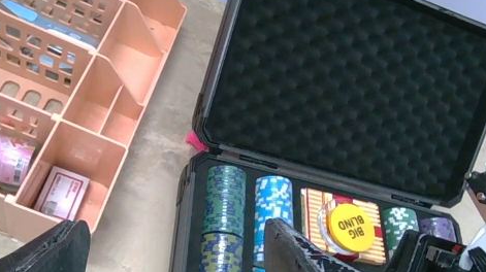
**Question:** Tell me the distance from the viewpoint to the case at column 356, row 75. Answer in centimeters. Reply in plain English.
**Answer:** Relative to the camera, the case at column 356, row 75 sits at a depth of 48.4 centimeters.

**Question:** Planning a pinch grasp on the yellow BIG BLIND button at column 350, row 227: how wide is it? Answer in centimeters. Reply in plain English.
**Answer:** The estimated width of the yellow BIG BLIND button at column 350, row 227 is 5.0 centimeters.

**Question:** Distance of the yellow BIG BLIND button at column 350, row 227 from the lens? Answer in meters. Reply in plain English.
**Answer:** The camera is separated from the yellow BIG BLIND button at column 350, row 227 by 0.431 meters.

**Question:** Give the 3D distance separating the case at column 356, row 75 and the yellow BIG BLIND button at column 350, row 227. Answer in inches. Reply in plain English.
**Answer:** Between the case at column 356, row 75 and the yellow BIG BLIND button at column 350, row 227, the distance is 6.6 inches.

